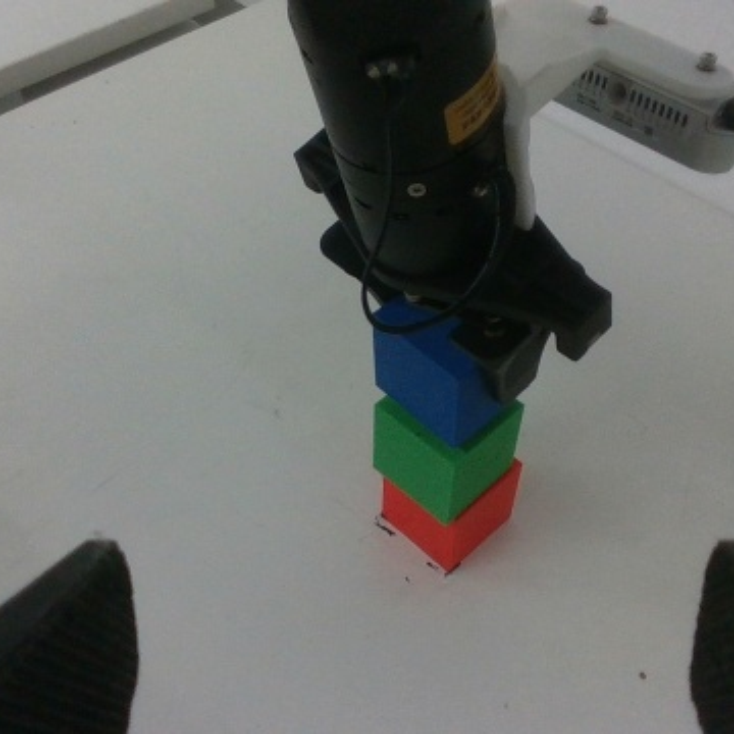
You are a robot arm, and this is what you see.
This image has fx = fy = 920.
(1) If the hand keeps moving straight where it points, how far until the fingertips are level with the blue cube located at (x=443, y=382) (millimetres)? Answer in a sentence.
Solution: The blue cube located at (x=443, y=382) lies ahead of the gripper tips, along the gripper axis, by 242 mm.
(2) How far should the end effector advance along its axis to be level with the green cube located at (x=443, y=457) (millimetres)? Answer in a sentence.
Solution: Projected onto the approach axis, the distance from the fingertips to the green cube located at (x=443, y=457) comes to 269 mm.
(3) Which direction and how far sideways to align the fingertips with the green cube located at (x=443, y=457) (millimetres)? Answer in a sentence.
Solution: Taken left-right from the claw, the green cube located at (x=443, y=457) is located 28 mm to the right.
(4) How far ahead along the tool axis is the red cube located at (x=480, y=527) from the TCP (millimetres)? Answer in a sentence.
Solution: Along the tool axis, the red cube located at (x=480, y=527) sits beyond the tool tip by 315 mm.
